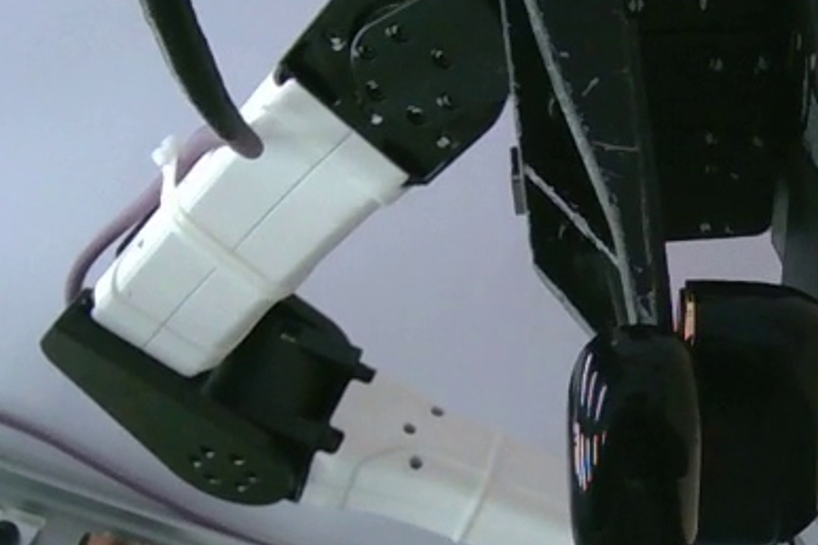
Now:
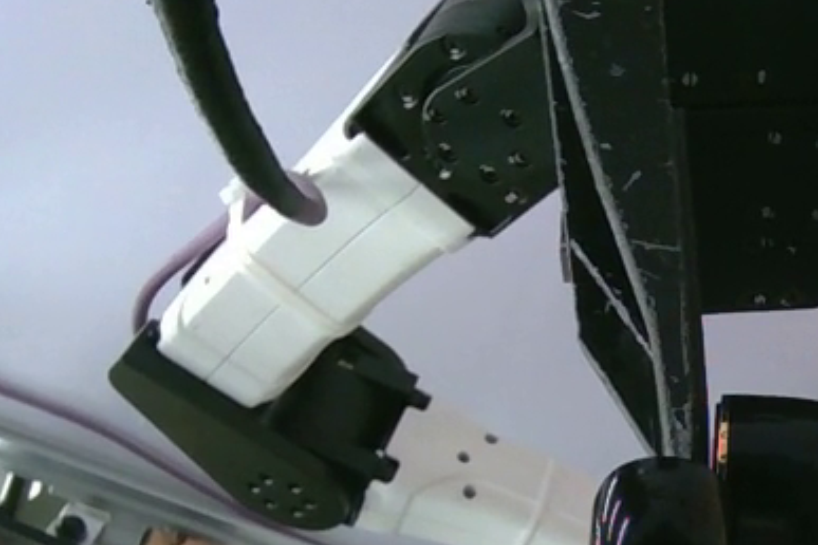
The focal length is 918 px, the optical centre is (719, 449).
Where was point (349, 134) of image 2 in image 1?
[280, 80]
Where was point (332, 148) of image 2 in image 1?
[264, 97]
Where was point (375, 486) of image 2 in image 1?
[319, 458]
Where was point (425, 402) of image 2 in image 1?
[370, 375]
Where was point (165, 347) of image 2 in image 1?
[100, 314]
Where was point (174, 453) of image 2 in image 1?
[111, 445]
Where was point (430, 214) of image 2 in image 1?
[363, 163]
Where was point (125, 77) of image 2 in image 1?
[58, 70]
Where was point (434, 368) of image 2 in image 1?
[376, 352]
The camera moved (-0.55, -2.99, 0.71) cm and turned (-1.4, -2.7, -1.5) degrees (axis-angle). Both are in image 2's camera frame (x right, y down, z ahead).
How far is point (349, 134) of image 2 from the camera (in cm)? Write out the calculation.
Same point in image 1: (280, 80)
Lens distortion: small
Without the rotation = (280, 80) rotated by (1.4, 2.7, 1.5) degrees = (338, 51)
Parallax in y = 51 - 134 = -83 px
Pixels from centre = 51 - 449 = -398 px
Depth = (focal length · move down - pixels from centre · move ahead) / parallax = (918 · (-2.99) - (-398) · 0.71) / (-83) = (-2744.82 - (-282.58)) / (-83) = -2462.24 / (-83) = 29.7 cm
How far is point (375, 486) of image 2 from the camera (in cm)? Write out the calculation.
Same point in image 1: (319, 458)
Lens distortion: small
Without the rotation = (319, 458) rotated by (1.4, 2.7, 1.5) degrees = (370, 426)
Parallax in y = 426 - 486 = -60 px
Pixels from centre = 426 - 449 = -23 px
Depth = (focal length · move down - pixels from centre · move ahead) / parallax = (918 · (-2.99) - (-23) · 0.71) / (-60) = (-2744.82 - (-16.33)) / (-60) = -2728.49 / (-60) = 45.5 cm
